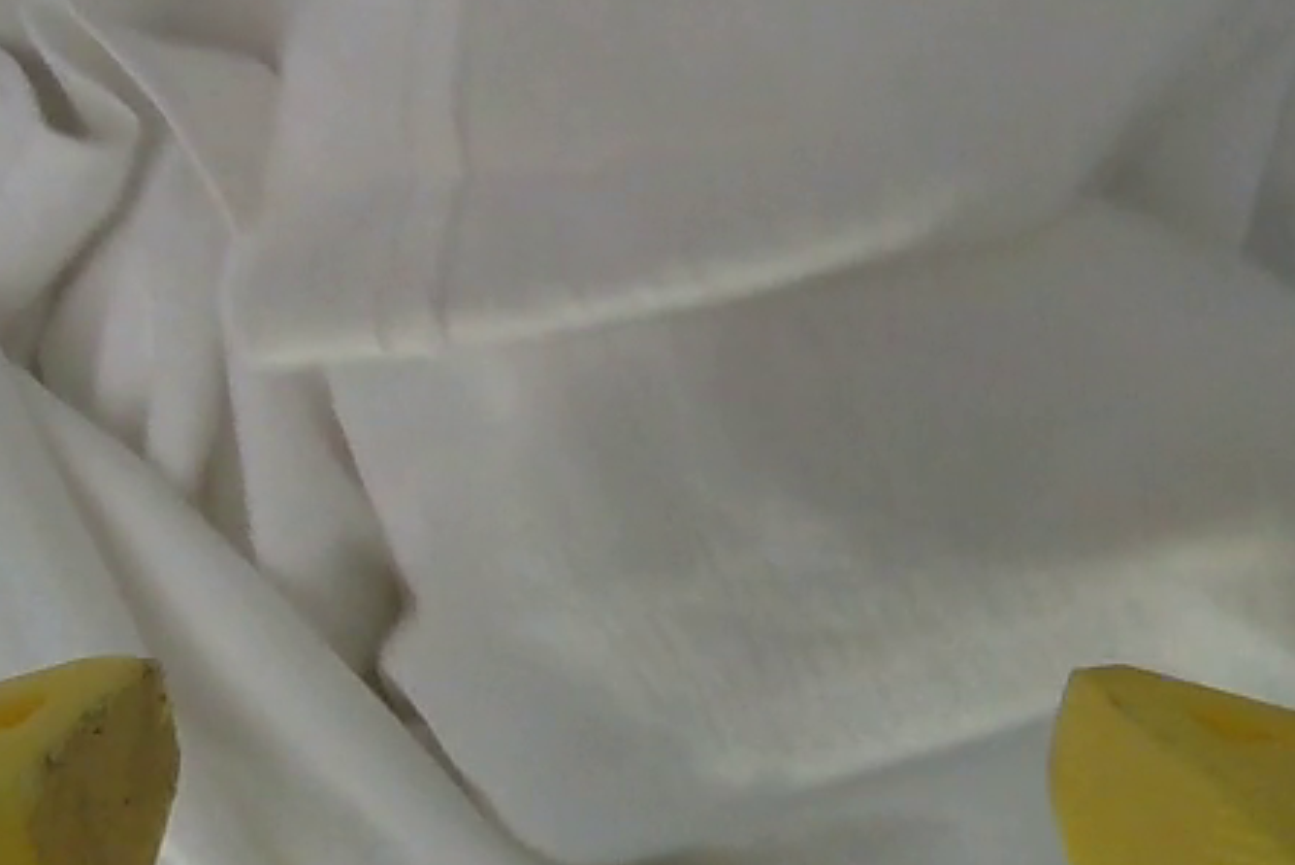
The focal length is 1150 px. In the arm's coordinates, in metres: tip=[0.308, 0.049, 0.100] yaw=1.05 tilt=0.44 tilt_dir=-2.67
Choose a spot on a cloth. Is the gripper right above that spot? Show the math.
Cloth: pixel (618, 412)
Going straight down, the gripper lands at: (714, 569)
Gap right in the image ≈ -0.013 m
Gap up in the image ≈ 0.016 m
Image right, in the arm's axes = (cos(yaw), sin(yaw)) = (cos(1.05), sin(1.05)) = (0.498, 0.867)
Image up, in the arm's axes = (-sin(yaw), cos(yaw)) = (-0.867, 0.498)
Move = gap right × image right + gap up × image up = -0.013 × (0.498, 0.867) + 0.016 × (-0.867, 0.498) = (-0.020, -0.003) m
Goal = tip + move = (0.308, 0.049) + (-0.020, -0.003) = (0.288, 0.046) m
Distance to move = √((-0.020)² + (-0.003)²) = 0.02022 m
Lined up (within 0.02 m)? 0.02022 ≥ 0.02, so no
